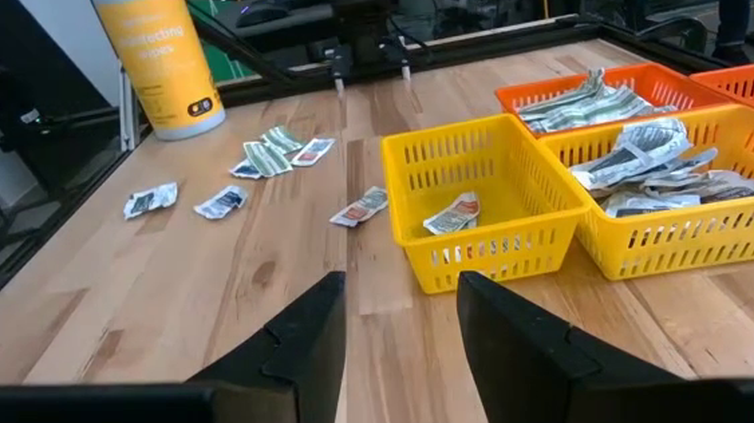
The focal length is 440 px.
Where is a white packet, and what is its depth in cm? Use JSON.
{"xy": [158, 198], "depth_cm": 47.2}
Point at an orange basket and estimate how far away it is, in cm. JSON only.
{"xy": [663, 86], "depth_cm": 38.8}
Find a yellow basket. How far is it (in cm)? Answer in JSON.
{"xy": [482, 157], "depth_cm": 37.8}
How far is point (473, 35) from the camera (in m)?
0.773
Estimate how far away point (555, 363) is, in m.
0.063
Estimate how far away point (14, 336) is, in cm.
33.2
